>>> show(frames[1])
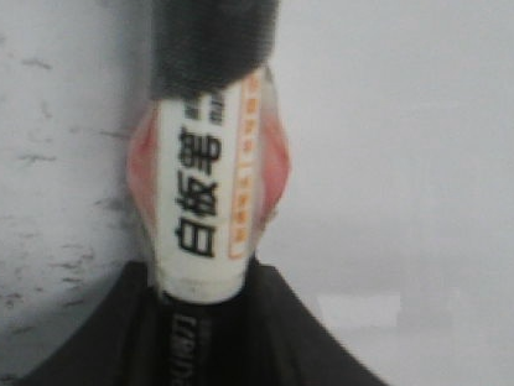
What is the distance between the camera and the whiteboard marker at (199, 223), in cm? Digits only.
9.7
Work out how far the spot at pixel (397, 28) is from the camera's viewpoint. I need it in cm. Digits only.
11.4
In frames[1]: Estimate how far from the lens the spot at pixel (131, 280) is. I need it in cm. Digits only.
11.1
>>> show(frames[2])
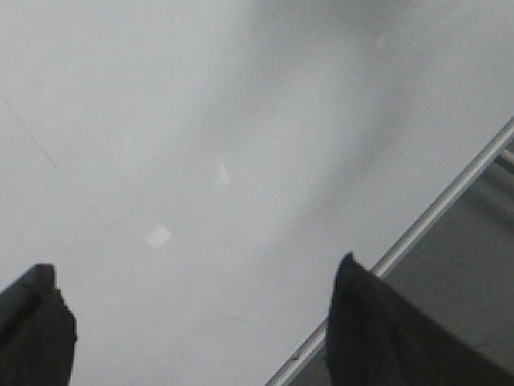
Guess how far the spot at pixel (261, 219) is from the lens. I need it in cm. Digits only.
40.0
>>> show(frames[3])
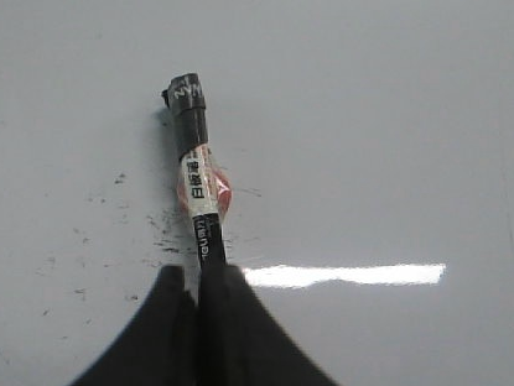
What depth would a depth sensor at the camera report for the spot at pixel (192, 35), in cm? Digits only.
36.5
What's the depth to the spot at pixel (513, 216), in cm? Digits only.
36.1
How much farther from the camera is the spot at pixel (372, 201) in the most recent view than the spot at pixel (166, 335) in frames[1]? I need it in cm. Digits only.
24.7
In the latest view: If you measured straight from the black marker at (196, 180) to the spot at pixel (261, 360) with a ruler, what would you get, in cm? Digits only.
23.8
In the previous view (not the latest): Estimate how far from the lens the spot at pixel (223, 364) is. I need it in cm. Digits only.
41.7
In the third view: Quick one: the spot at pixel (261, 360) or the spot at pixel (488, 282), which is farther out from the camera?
spot at pixel (488, 282)
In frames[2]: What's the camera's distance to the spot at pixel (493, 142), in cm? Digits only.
52.4
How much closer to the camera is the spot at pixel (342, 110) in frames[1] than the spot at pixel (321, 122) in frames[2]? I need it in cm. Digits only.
28.7
